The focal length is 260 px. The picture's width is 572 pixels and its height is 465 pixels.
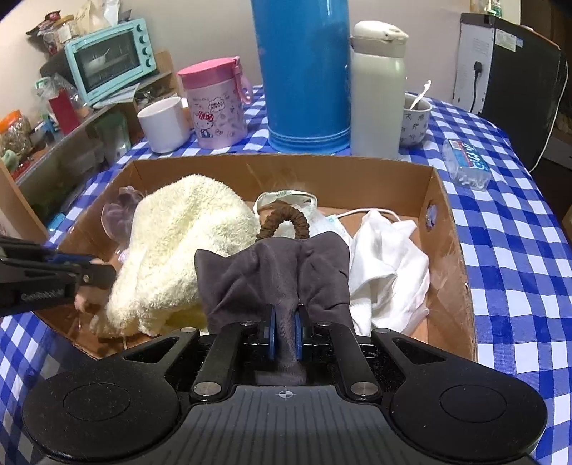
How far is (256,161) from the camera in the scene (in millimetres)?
249

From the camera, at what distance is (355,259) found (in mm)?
150

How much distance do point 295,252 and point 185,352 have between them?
94 mm

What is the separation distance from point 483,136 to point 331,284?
0.497 m

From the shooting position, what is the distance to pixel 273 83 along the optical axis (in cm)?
30.1

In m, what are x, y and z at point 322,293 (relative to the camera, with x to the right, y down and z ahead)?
(0.020, 0.024, 0.140)

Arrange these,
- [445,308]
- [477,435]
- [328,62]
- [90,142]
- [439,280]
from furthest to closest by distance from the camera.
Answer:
[90,142], [328,62], [439,280], [445,308], [477,435]

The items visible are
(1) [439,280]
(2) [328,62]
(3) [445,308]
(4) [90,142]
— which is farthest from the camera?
(4) [90,142]

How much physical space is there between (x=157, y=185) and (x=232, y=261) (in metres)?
0.222

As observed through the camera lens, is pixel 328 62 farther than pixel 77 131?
No

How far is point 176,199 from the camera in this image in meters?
0.200

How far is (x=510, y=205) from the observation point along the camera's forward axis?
256 mm

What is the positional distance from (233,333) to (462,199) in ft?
1.008

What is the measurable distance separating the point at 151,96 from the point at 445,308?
128.0 cm

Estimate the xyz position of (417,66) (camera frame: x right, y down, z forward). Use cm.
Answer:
(49.3, -67.6, 73.7)

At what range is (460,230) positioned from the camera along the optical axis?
23.9 cm

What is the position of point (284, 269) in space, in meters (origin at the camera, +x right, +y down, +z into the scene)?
(-0.001, 0.012, 0.143)

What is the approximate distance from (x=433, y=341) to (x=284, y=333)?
0.118m

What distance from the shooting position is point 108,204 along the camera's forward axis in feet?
0.783

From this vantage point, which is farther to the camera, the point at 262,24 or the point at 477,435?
the point at 262,24

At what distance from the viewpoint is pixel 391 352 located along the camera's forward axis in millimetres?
72

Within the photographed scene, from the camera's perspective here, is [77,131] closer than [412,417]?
No

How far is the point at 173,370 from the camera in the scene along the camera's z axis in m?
0.063
